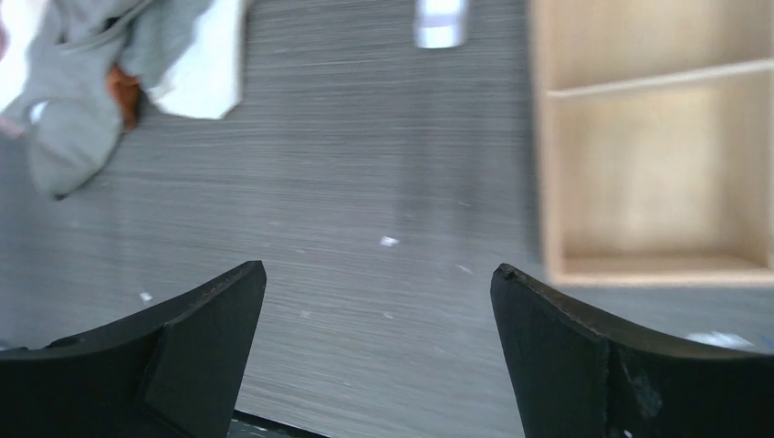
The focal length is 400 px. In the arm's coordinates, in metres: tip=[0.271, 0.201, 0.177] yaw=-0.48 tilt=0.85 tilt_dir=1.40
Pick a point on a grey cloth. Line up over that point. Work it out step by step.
Grey cloth: pixel (87, 36)
Going straight down, the gripper lands at: (448, 231)
Error right in the picture ≈ -0.279 m
Error up in the picture ≈ 0.156 m
Picture right, in the arm's axes = (cos(yaw), sin(yaw)) = (cos(-0.48), sin(-0.48)) = (0.887, -0.462)
Picture up, in the arm's axes = (-sin(yaw), cos(yaw)) = (0.462, 0.887)
Move = error right × picture right + error up × picture up = -0.279 × (0.887, -0.462) + 0.156 × (0.462, 0.887) = (-0.175, 0.267) m
Target = tip + move = (0.271, 0.201) + (-0.175, 0.267) = (0.096, 0.468) m
Length of the move = √((-0.175)² + 0.267²) = 0.319 m
Lined up before the move (within 0.02 m)? 0.319 ≥ 0.02, so no
